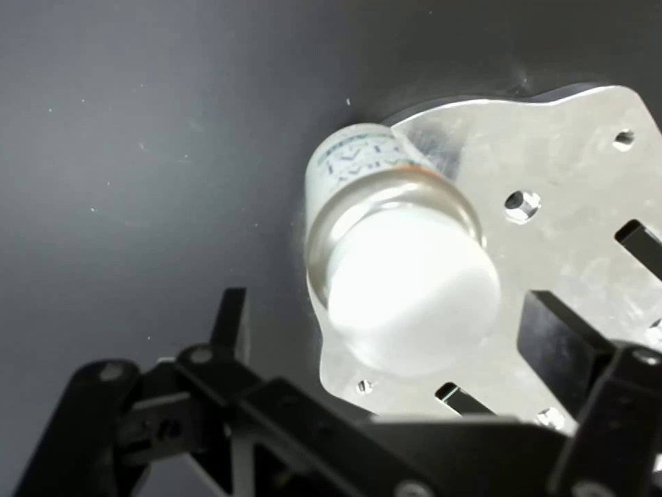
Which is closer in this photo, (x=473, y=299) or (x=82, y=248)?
(x=473, y=299)

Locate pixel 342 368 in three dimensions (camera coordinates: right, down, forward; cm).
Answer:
(0.5, 5.9, 25.0)

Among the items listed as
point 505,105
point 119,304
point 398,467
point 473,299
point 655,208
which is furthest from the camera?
point 119,304

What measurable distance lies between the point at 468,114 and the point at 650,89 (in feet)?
0.280

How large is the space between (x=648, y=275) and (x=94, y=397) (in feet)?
0.783

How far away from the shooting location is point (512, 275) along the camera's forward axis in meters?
0.236

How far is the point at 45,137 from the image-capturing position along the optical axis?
0.716 feet

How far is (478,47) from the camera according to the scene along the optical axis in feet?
0.709

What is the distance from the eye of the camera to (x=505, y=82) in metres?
0.222

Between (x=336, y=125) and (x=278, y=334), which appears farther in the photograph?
(x=278, y=334)

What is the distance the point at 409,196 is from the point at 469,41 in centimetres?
9.7

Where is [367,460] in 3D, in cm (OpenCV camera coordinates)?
(0.5, 3.1, 7.6)

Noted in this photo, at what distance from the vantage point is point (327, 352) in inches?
9.69

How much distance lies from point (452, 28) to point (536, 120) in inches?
1.99

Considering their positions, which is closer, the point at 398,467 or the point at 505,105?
the point at 398,467

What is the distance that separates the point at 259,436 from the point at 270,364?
0.187 meters

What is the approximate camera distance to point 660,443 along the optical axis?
8.8 cm

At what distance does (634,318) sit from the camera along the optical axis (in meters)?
0.249

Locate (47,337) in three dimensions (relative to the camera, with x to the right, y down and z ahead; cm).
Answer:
(-15.1, 4.7, 25.8)

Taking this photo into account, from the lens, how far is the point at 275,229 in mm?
241

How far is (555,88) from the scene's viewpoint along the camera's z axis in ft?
0.737

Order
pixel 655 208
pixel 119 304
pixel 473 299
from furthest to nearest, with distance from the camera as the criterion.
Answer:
pixel 119 304, pixel 655 208, pixel 473 299
